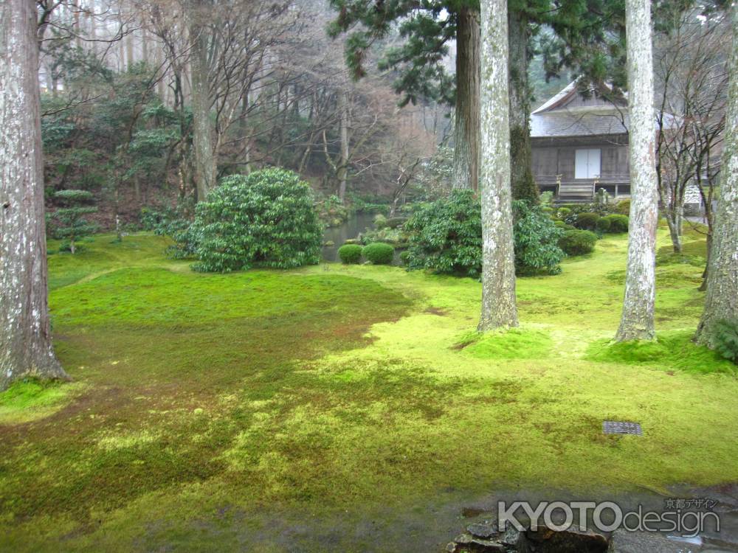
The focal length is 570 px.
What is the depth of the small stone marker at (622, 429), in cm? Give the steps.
Edges: (601, 427), (641, 429)
True size across the view ≈ 33.0 cm
Size in pixels = √((641 - 601)² + (429 - 427)²) = 40 px
Distance = focal length · true size / size in pixels = 570 · 33.0 / 40 = 470.2 cm
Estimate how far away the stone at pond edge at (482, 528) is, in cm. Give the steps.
Edges: (464, 532), (497, 526)
True size across the view ≈ 19.8 cm
Size in pixels = √((497 - 464)² + (532 - 526)²) = 34 px
Distance = focal length · true size / size in pixels = 570 · 19.8 / 34 = 331.9 cm
